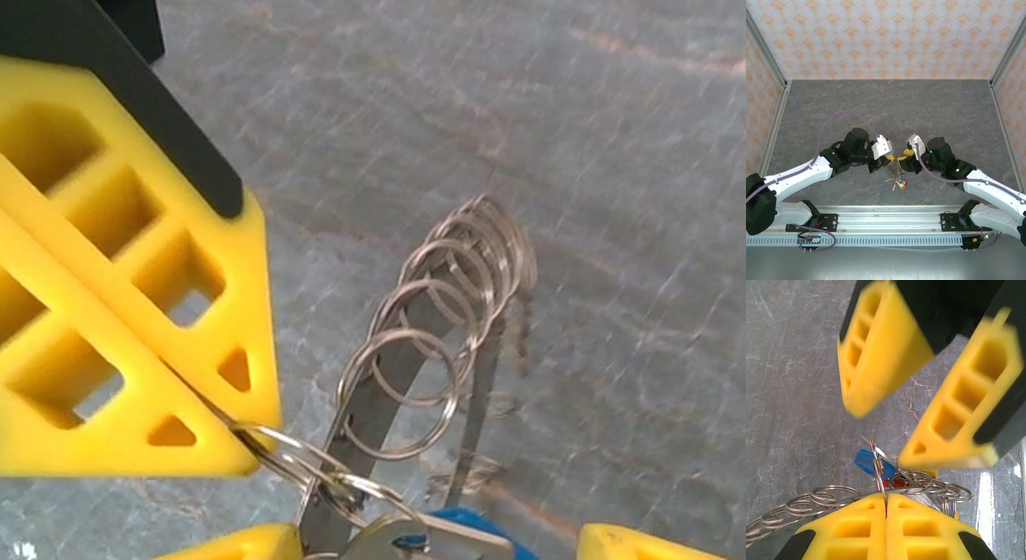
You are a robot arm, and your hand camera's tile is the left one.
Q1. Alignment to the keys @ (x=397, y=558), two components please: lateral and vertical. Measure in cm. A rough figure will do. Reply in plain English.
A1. 1 cm left and 1 cm down to line up with the keys @ (x=397, y=558).

